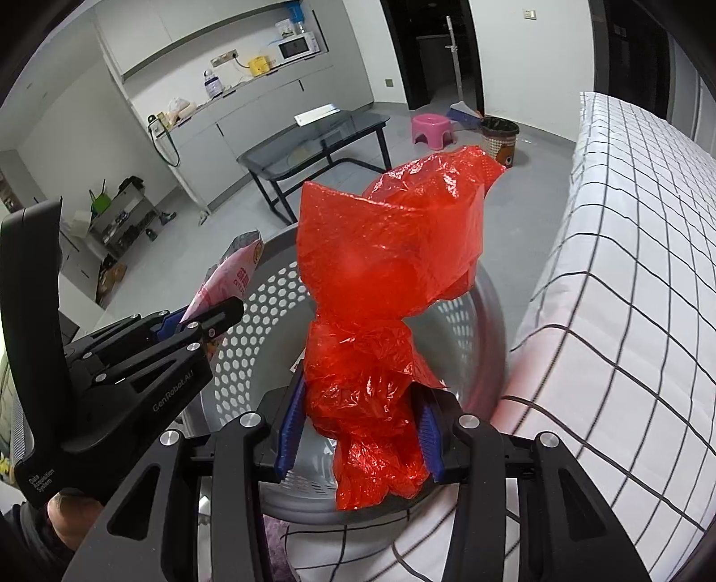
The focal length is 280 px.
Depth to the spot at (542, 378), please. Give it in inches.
I'd say 4.3 inches.

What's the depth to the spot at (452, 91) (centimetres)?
It's roughly 229.2 centimetres from the lens.

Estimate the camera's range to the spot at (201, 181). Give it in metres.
Its depth is about 1.767 metres.

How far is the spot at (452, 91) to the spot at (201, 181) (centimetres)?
Best guess: 276.9 centimetres.

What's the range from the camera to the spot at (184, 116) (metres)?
Depth: 1.407 metres.

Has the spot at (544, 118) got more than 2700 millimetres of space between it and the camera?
no

